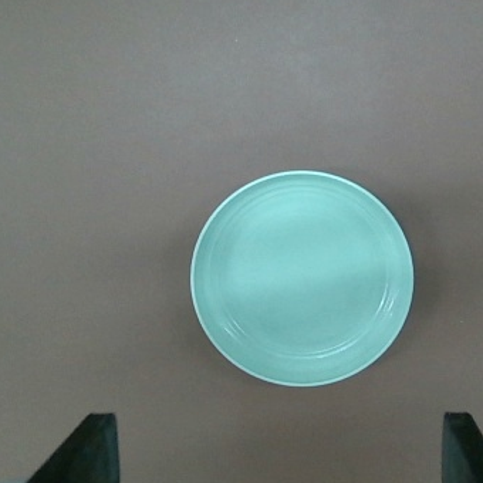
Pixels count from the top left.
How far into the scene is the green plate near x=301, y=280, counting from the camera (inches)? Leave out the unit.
20.1

